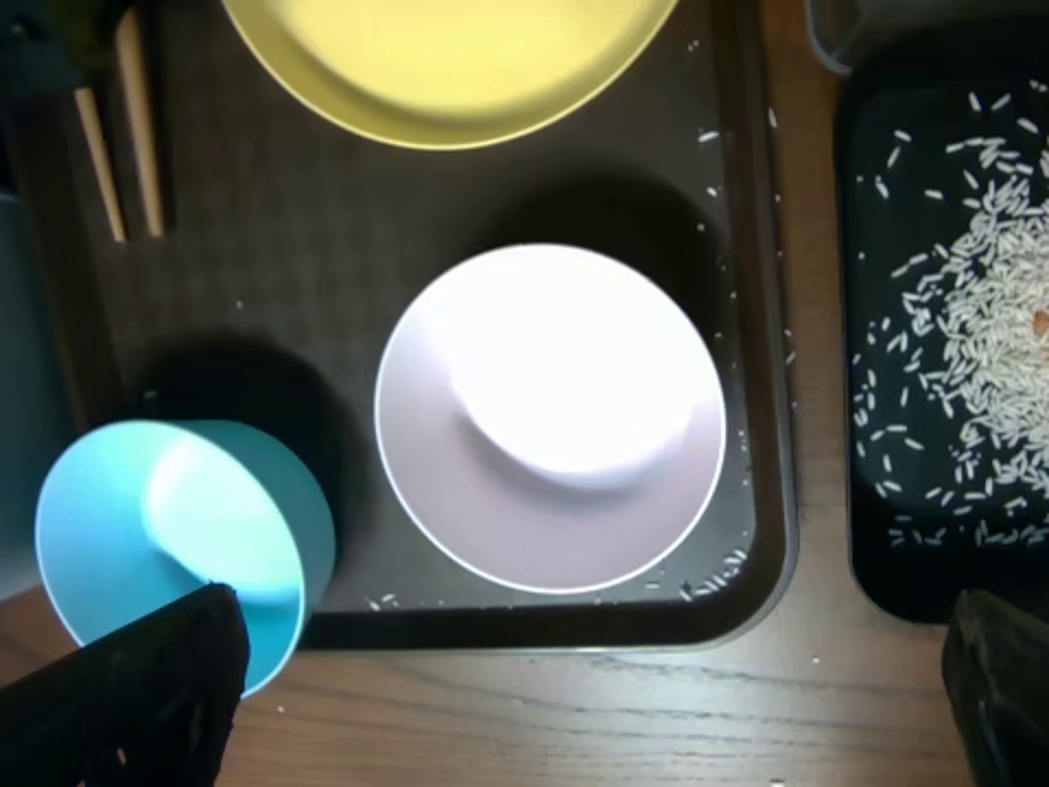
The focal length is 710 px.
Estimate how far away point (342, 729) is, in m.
0.34
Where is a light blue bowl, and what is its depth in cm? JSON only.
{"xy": [114, 578], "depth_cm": 30.8}
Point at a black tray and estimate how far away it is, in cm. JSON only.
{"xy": [226, 320], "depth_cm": 30.1}
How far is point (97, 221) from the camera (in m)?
0.30
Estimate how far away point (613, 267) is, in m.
0.22
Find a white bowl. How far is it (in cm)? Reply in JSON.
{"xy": [551, 394], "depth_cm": 27.8}
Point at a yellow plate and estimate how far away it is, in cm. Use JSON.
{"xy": [440, 75], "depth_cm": 26.3}
